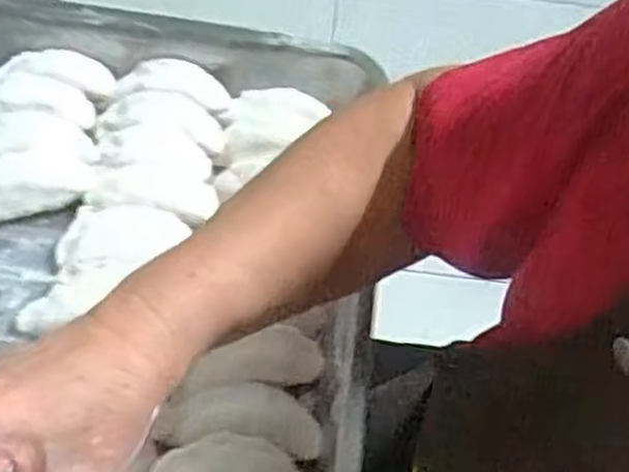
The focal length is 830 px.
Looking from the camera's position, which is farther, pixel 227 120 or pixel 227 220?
pixel 227 120

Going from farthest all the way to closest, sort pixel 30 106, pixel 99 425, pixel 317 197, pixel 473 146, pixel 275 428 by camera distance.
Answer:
pixel 30 106 > pixel 275 428 > pixel 317 197 > pixel 473 146 > pixel 99 425

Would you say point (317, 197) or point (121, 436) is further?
point (317, 197)

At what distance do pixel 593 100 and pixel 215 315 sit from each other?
0.174m

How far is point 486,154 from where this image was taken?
337 millimetres

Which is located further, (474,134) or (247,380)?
(247,380)

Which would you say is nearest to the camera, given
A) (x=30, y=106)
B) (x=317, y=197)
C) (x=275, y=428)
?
(x=317, y=197)

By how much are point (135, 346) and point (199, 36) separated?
1.071 ft

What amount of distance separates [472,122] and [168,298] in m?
0.150

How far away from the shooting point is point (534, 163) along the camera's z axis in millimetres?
307

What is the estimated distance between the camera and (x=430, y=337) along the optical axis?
0.624 meters

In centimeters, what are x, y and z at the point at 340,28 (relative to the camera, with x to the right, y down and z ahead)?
(5.1, -40.5, 162.6)

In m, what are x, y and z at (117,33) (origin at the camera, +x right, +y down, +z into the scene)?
(-0.144, -0.148, 0.601)

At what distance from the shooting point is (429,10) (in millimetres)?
1587

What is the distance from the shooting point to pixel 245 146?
58.0cm

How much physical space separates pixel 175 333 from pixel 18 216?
25.0cm

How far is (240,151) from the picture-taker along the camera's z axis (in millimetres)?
579

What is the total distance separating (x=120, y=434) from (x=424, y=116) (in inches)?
8.02

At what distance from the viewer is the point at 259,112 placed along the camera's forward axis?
58.9cm

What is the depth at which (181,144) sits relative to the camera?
0.573 metres

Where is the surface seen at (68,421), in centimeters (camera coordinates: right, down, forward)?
(-9.1, 6.9, 30.5)

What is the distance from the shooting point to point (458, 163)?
355mm

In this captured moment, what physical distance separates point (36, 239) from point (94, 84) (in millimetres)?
128
